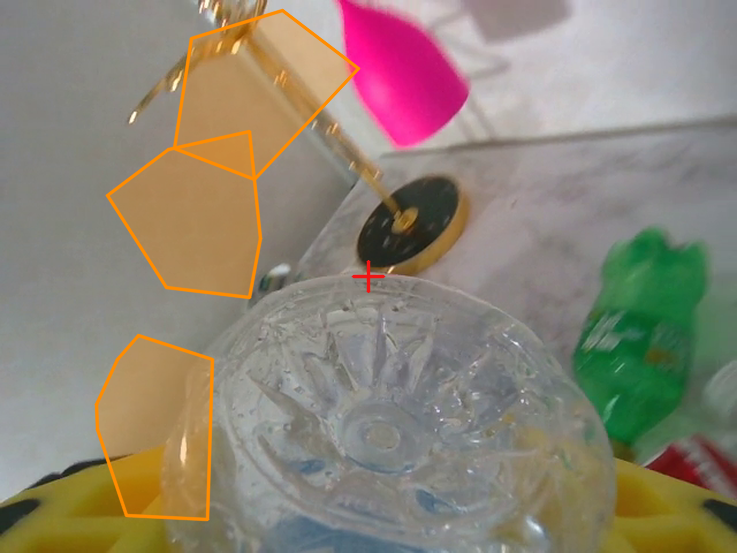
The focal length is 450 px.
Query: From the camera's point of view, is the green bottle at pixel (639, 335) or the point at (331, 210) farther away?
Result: The point at (331, 210)
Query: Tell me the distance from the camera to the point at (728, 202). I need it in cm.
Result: Around 33.6 cm
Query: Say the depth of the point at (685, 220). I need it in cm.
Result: Around 34.8 cm
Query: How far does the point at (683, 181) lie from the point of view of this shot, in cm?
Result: Around 37.0 cm
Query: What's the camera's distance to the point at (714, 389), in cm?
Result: Around 24.2 cm
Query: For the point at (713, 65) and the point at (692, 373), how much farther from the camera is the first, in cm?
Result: Around 6.9 cm
